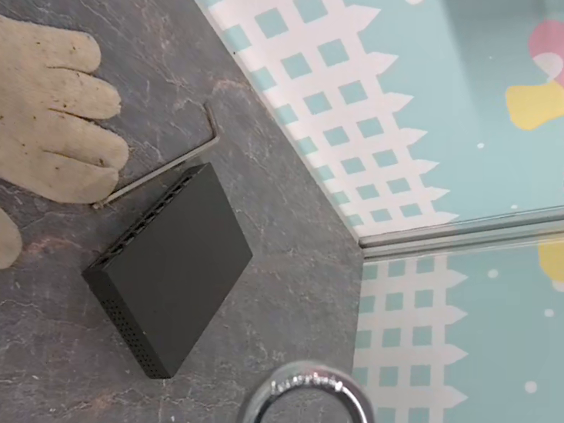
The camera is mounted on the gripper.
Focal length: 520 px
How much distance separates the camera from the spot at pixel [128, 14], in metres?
0.458 metres

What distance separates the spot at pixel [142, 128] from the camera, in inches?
17.7 inches

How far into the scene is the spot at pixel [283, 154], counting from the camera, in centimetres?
66.0 centimetres

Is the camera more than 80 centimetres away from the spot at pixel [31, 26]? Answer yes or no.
no

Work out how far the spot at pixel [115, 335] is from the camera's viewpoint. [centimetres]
38.8 centimetres

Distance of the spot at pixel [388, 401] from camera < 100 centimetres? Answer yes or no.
yes

